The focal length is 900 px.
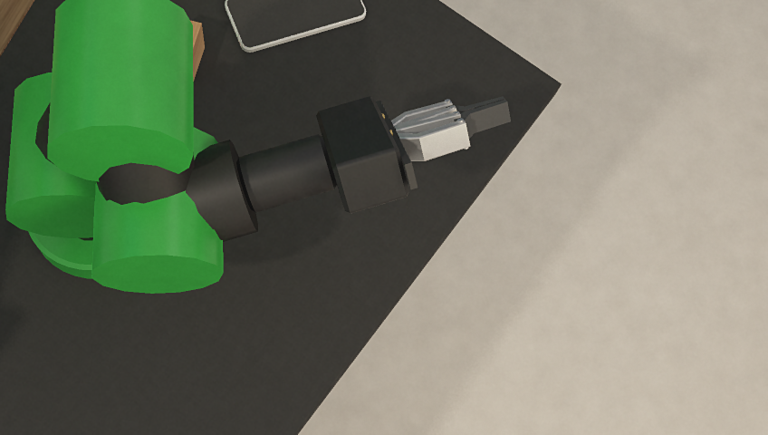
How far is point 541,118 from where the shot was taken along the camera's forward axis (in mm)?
2038

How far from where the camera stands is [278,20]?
0.965m

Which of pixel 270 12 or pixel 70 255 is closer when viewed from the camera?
pixel 70 255

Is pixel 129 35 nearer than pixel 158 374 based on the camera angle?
Yes

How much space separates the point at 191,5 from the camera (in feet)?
3.178

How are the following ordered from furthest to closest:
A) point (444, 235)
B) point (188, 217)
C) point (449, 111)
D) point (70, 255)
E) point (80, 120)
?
point (444, 235)
point (70, 255)
point (449, 111)
point (188, 217)
point (80, 120)

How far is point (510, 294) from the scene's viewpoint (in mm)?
1878

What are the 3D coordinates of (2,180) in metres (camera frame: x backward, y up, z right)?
(-0.874, 0.036, -0.371)

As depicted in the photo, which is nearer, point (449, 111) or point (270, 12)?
point (449, 111)

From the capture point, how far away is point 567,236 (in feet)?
6.366

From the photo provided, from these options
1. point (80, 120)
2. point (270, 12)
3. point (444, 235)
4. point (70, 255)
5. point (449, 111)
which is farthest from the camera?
point (270, 12)

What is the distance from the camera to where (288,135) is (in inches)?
36.50

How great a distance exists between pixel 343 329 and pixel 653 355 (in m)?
1.184

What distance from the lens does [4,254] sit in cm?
84.8

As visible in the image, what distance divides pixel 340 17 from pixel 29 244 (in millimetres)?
397

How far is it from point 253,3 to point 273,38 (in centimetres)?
4.9

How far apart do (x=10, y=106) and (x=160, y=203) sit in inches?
13.21

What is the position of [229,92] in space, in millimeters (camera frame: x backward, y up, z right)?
(-937, 130, -161)

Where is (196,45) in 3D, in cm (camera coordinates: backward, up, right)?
(-90.7, 17.3, -19.0)

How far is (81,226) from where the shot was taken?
2.452 ft

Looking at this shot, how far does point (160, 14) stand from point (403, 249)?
365 mm

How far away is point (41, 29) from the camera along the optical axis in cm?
93.7

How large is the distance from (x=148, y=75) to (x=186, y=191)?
4.02 inches
